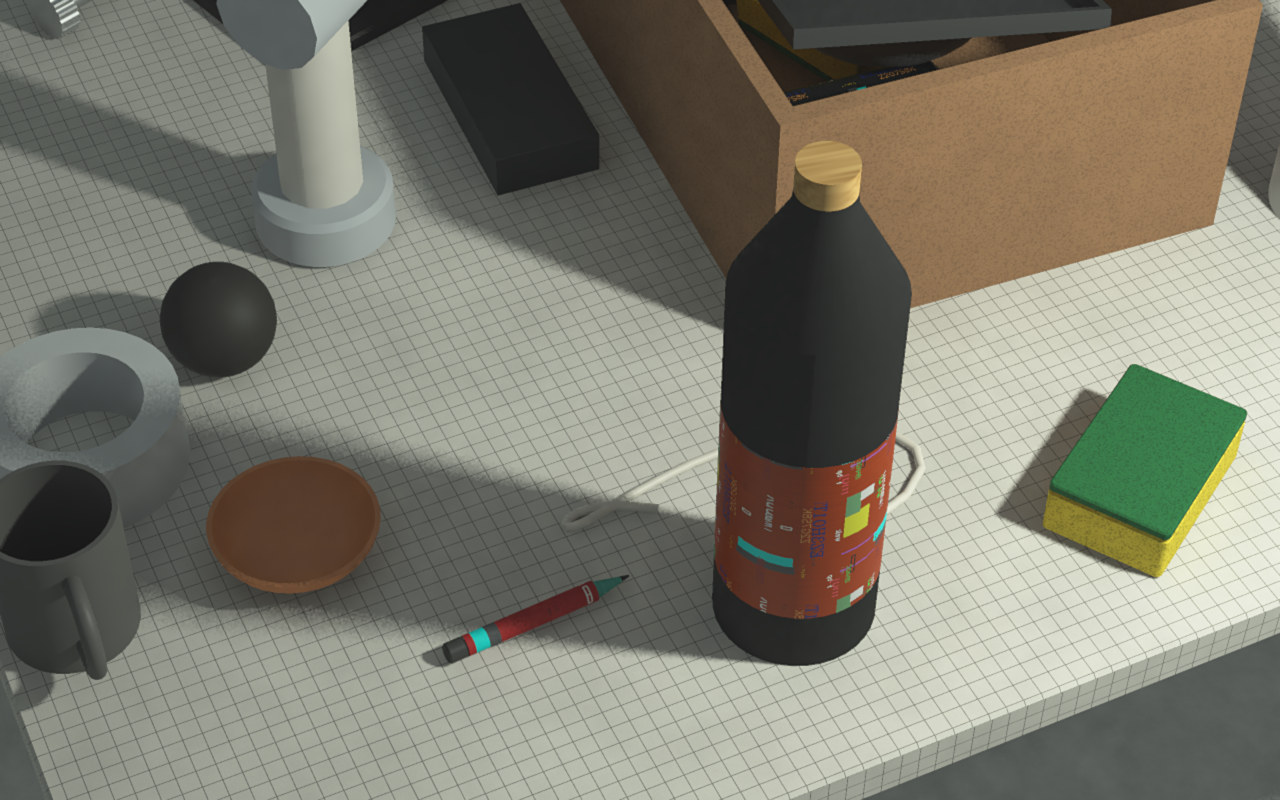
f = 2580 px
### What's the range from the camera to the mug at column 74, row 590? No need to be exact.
1.3 m

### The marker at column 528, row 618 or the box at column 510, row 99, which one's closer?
the marker

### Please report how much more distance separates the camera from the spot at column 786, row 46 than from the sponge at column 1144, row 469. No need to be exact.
0.3 m

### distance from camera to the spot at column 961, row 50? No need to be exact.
1.7 m

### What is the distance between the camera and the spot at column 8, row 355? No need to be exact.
1.4 m

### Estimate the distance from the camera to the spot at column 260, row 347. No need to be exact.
1.5 m

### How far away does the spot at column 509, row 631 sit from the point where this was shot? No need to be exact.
1.4 m

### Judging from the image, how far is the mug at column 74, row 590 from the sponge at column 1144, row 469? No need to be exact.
0.6 m

